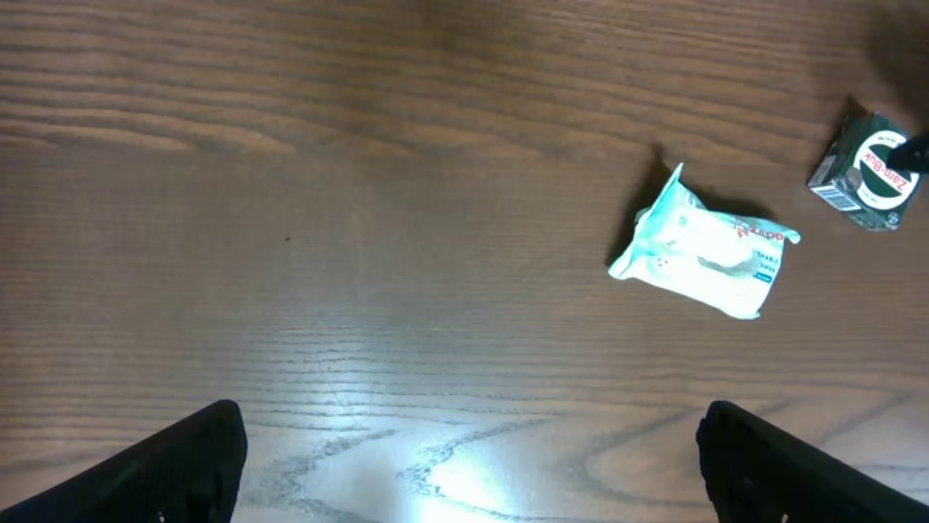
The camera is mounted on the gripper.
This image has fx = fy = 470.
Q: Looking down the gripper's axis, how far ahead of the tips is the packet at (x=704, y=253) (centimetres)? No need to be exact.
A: 21 centimeters
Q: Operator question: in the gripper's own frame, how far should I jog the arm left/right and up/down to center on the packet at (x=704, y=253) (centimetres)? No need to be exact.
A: right by 15 centimeters / down by 6 centimeters
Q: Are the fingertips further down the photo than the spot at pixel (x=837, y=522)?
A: no
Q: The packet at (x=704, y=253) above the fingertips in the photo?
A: yes
